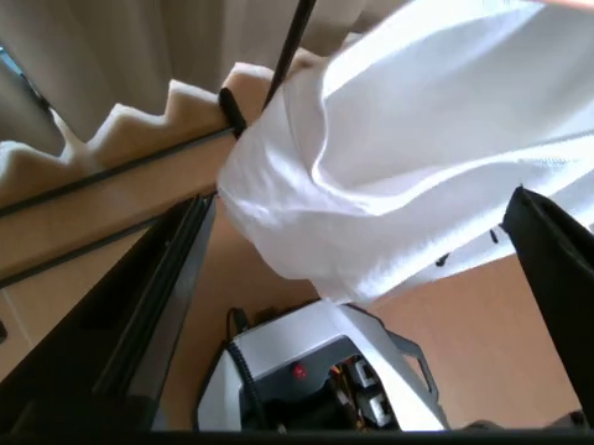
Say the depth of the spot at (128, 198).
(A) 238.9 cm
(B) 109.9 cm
B
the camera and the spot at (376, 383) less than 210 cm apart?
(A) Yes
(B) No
A
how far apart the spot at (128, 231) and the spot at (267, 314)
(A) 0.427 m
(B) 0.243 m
A
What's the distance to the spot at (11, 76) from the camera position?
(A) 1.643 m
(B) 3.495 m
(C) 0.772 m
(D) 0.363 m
C
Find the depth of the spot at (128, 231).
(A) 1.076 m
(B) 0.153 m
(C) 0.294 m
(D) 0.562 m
A
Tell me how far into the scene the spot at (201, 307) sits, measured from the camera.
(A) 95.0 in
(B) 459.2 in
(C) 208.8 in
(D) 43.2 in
D
